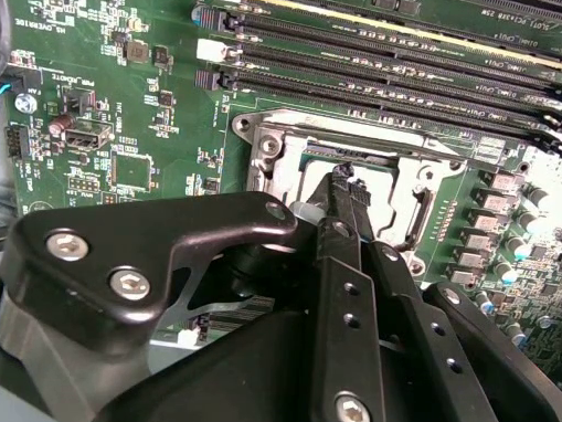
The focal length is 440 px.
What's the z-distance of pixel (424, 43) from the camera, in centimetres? Somewhere near 16.6 cm.
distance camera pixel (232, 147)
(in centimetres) Somewhere near 18.9 cm.
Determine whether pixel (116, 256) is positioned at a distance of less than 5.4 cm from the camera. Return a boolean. False
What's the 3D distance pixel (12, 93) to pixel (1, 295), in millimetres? roughly 135 mm
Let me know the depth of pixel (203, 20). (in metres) Close to 0.153 m.
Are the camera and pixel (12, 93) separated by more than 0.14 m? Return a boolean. True
